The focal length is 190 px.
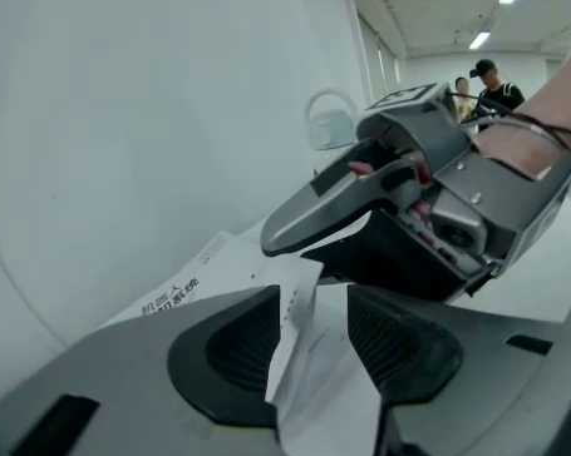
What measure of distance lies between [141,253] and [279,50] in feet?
2.486

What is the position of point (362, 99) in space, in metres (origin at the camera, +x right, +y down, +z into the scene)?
(0.562, -0.968, 1.143)

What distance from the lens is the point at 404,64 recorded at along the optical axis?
307.3 cm

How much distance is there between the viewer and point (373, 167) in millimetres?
113

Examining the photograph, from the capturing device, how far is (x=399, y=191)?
0.107 metres

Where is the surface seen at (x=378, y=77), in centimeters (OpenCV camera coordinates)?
(131.8, -220.4, 201.0)

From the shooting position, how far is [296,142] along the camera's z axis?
0.673 m

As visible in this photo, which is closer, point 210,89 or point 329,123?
point 329,123

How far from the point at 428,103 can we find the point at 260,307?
0.498 ft

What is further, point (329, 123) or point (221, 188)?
point (221, 188)

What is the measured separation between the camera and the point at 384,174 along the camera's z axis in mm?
103

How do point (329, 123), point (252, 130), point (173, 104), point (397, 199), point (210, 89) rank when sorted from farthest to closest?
point (252, 130)
point (210, 89)
point (173, 104)
point (329, 123)
point (397, 199)

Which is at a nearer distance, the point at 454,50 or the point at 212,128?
the point at 212,128

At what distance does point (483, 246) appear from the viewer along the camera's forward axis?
7.0cm

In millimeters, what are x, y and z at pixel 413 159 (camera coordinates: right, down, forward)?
(82, -42, 99)

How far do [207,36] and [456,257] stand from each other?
65.8 cm

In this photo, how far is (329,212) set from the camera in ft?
0.375

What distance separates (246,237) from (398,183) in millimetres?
306

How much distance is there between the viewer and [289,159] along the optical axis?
655 millimetres

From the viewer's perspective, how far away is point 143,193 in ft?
1.157

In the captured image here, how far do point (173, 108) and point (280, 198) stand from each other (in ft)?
1.357

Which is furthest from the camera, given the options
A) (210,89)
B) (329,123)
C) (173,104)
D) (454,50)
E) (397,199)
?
(454,50)

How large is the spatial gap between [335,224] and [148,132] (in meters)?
0.430
